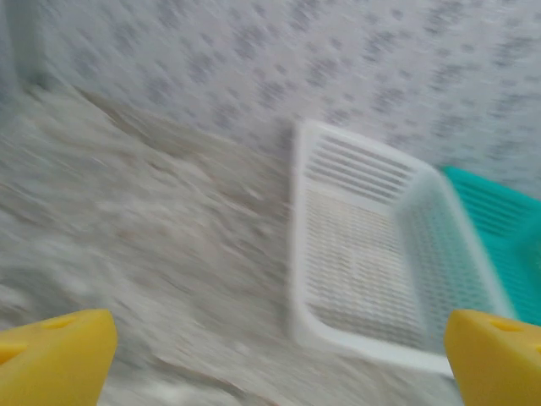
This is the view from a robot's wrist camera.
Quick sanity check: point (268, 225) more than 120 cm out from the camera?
no
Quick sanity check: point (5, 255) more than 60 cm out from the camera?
no
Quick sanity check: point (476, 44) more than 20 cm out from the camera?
yes
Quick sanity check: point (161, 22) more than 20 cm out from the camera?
yes
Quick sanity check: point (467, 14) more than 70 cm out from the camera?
no
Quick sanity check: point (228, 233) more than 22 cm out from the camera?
yes
